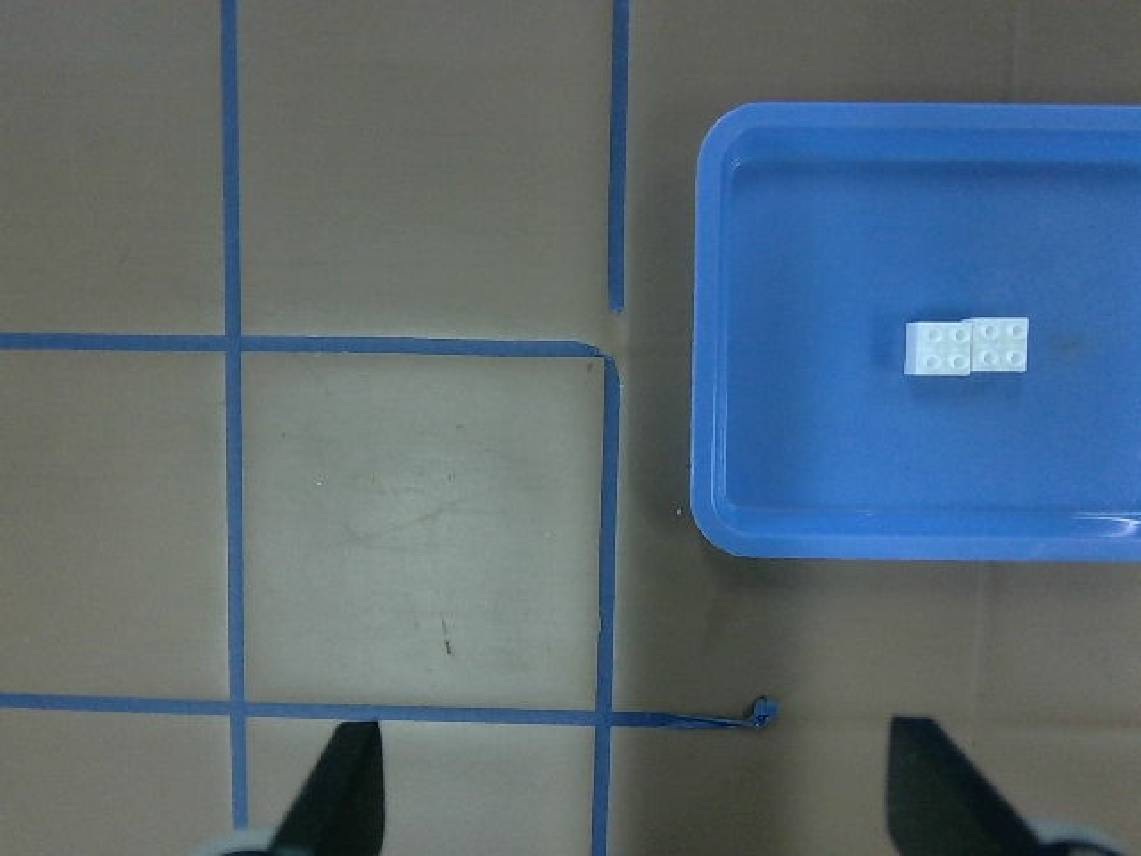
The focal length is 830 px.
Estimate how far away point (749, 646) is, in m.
0.534
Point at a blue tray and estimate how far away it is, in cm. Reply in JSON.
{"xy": [853, 222], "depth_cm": 50.6}
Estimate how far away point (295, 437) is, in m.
0.529
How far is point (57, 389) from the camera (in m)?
0.529
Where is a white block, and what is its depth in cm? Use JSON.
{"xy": [936, 348], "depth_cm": 49.3}
